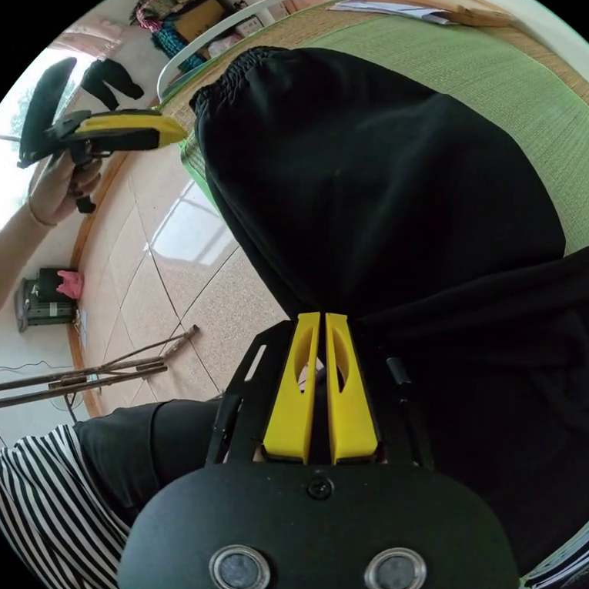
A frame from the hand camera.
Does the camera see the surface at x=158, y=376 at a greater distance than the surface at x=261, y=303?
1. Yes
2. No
1.
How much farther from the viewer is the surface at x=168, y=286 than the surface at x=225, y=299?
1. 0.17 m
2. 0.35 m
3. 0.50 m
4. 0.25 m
4.
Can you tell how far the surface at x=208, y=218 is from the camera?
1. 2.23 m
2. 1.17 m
2.
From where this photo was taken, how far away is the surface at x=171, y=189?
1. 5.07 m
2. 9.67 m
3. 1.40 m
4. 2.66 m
3.
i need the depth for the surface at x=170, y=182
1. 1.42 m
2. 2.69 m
1.
